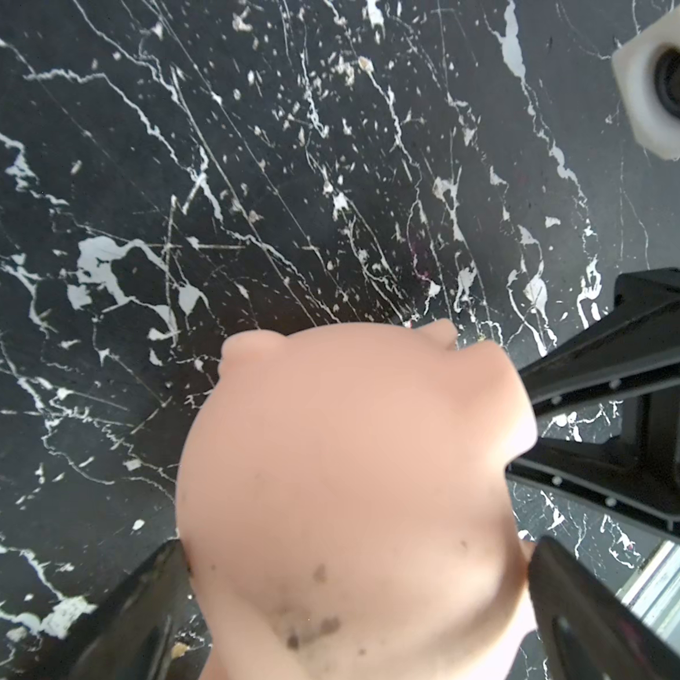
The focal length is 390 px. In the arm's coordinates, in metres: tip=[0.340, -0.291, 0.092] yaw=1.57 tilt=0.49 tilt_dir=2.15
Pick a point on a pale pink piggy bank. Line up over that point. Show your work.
Pale pink piggy bank: at (349, 470)
Where the gripper would land: (362, 560)
Error right in the picture ≈ -0.005 m
Error up in the picture ≈ 0.026 m
Picture right, in the arm's axes = (cos(yaw), sin(yaw)) = (cos(1.57), sin(1.57)) = (0.001, 1.000)
Picture up, in the arm's axes = (-sin(yaw), cos(yaw)) = (-1.000, 0.001)
Move = error right × picture right + error up × picture up = -0.005 × (0.001, 1.000) + 0.026 × (-1.000, 0.001) = (-0.026, -0.005) m
New position = tip + move = (0.340, -0.291) + (-0.026, -0.005) = (0.314, -0.296) m
Length of the move = √((-0.026)² + (-0.005)²) = 0.026 m
Lined up before moving (within 0.02 m)? 0.026 ≥ 0.02, so no
